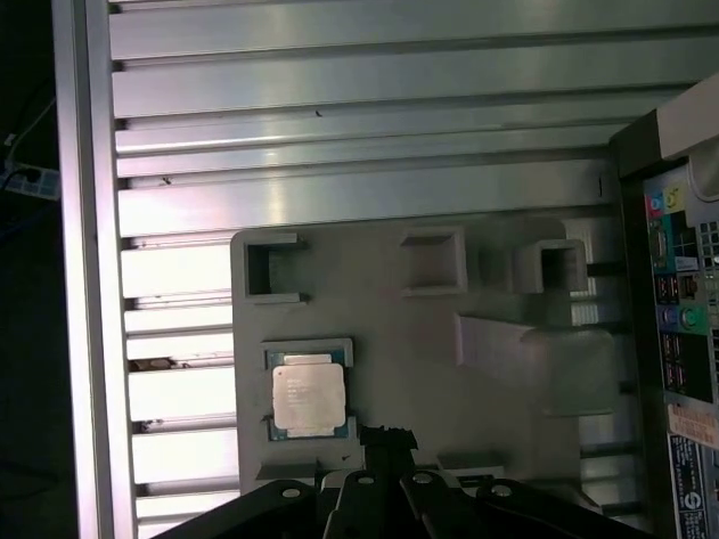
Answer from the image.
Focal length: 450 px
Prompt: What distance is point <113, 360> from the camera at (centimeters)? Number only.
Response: 28.9

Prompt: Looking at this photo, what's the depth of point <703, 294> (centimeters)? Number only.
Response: 24.3

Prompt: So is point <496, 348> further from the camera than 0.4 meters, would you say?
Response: No

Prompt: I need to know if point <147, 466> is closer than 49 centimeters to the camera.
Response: Yes

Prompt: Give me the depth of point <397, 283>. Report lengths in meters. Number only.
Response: 0.289

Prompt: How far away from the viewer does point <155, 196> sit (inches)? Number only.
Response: 11.6

